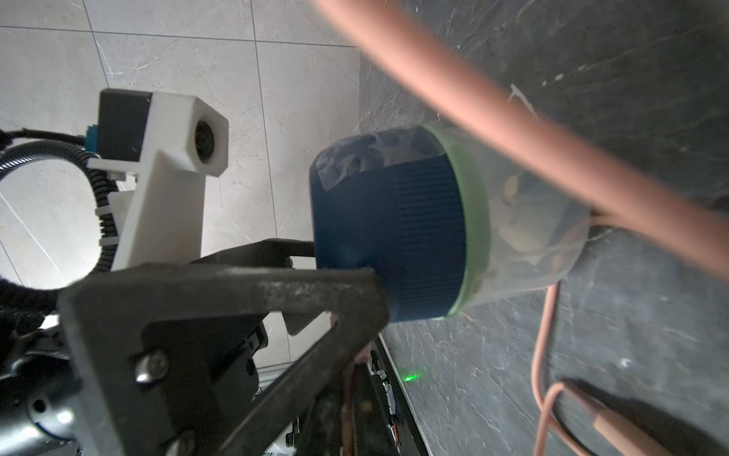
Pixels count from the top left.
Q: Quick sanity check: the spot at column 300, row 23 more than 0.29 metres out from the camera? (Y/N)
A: Y.
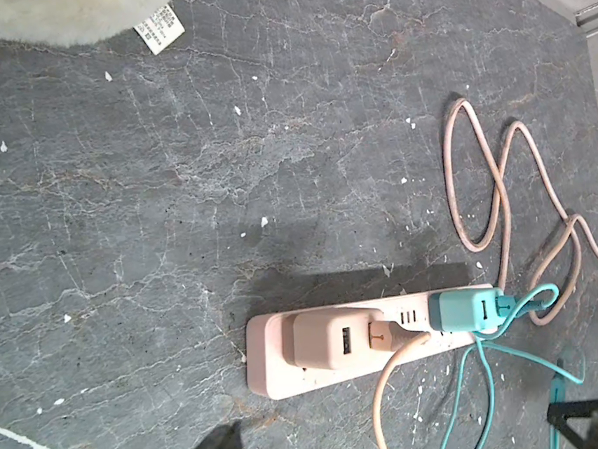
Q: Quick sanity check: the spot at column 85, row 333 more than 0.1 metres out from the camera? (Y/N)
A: Y.
